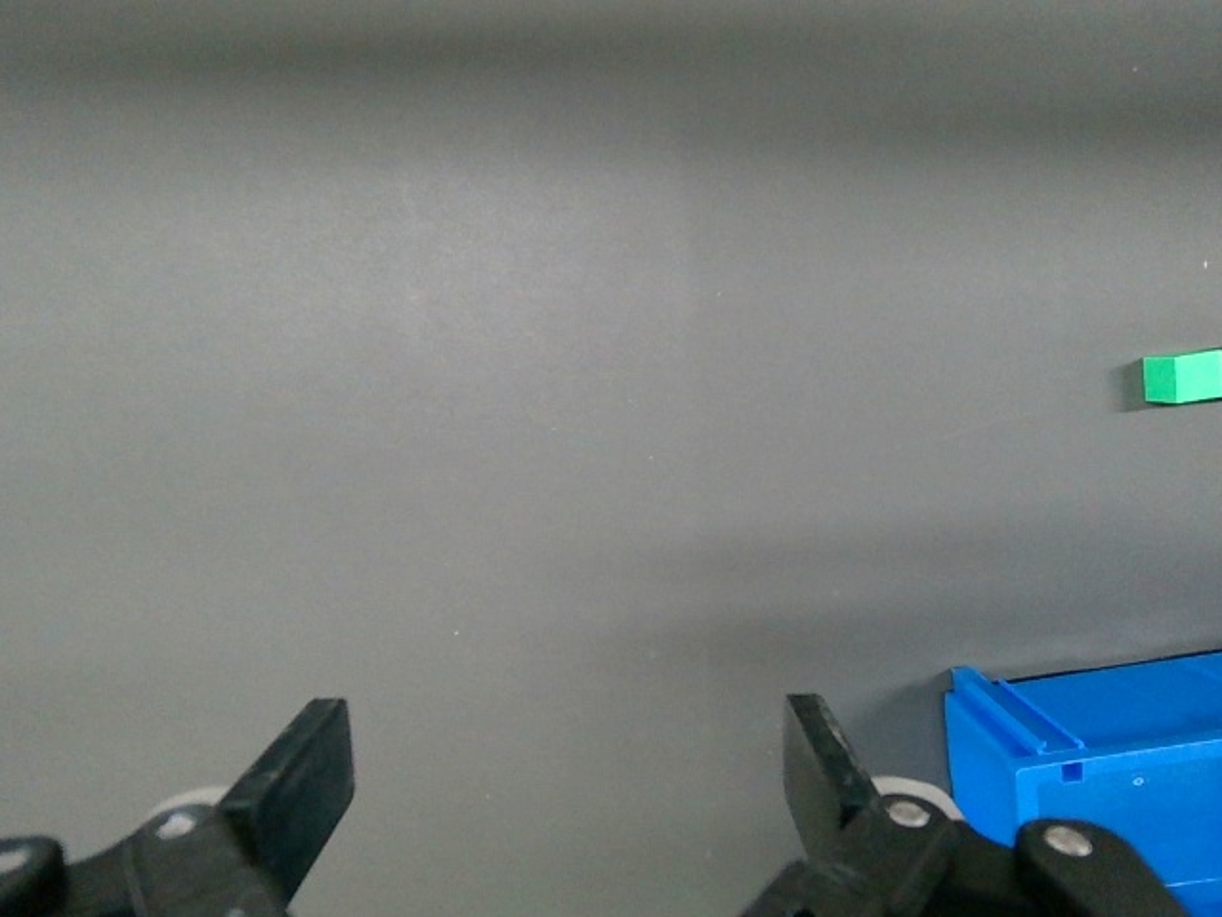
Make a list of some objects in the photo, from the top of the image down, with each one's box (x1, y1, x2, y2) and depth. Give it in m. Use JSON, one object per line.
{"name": "green block", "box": [1144, 350, 1222, 405], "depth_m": 0.551}
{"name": "blue plastic box", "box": [945, 653, 1222, 915], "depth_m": 0.463}

